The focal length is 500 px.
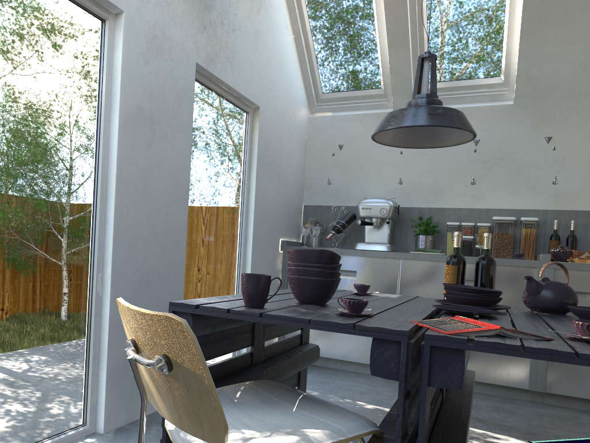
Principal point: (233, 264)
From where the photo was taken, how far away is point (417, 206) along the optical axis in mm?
4574

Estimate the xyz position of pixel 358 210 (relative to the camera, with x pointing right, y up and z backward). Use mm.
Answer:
(1114, 473, -4440)

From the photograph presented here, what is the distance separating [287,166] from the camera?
4.62 meters

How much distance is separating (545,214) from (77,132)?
3.72 m

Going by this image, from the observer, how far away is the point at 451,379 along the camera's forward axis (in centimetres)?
131

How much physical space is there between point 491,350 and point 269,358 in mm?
1356

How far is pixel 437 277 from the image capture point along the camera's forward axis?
157 inches

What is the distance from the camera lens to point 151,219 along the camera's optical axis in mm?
2818

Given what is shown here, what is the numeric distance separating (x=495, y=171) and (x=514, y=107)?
544 millimetres

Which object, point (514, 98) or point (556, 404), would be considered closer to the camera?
point (556, 404)

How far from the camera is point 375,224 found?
442 centimetres

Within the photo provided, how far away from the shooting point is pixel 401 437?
137cm

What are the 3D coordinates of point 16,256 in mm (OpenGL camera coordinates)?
(-916, 32, -2140)

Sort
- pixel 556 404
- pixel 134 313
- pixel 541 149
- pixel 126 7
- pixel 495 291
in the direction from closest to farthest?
pixel 134 313 → pixel 495 291 → pixel 126 7 → pixel 556 404 → pixel 541 149

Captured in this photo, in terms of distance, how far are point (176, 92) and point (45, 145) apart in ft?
3.27

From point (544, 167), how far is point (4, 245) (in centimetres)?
412

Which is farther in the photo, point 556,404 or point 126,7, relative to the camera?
point 556,404

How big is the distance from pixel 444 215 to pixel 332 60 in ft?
5.74

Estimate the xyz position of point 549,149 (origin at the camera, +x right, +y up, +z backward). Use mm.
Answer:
(2598, 941, -4111)

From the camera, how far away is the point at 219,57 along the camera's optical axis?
3376 mm

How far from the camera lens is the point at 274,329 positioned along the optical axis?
2547 millimetres

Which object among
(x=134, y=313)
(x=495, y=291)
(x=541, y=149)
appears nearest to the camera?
(x=134, y=313)
